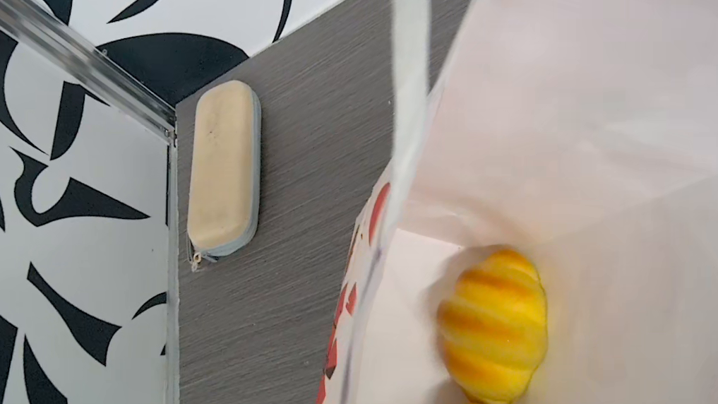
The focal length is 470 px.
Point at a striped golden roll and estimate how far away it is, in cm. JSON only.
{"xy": [490, 315], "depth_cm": 25.7}
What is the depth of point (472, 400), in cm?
26.9
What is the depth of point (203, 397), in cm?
43.8
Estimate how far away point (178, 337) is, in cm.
48.0
